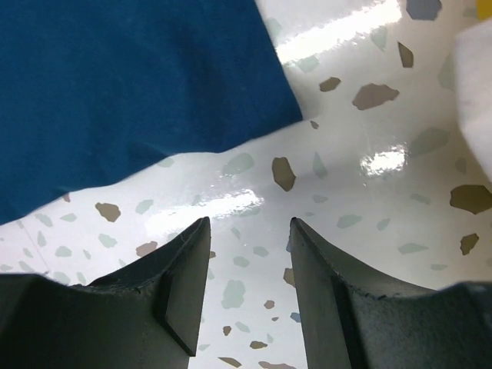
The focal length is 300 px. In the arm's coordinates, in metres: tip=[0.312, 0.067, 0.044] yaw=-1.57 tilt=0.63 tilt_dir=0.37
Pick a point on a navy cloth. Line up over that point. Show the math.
Navy cloth: at (121, 84)
Where the gripper would land: (265, 202)
Error right in the image: about -0.086 m
Error up in the image: about 0.068 m
Image right, in the arm's axes = (cos(yaw), sin(yaw)) = (cos(-1.57), sin(-1.57)) = (0.001, -1.000)
Image up, in the arm's axes = (-sin(yaw), cos(yaw)) = (1.000, 0.001)
Move = error right * image right + error up * image up = -0.086 * (0.001, -1.000) + 0.068 * (1.000, 0.001) = (0.068, 0.086) m
Target = tip + move = (0.312, 0.067) + (0.068, 0.086) = (0.380, 0.153) m
Length of the move = sqrt(0.068^2 + 0.086^2) = 0.110 m
Lined up before moving (within 0.02 m)? 0.110 >= 0.02, so no
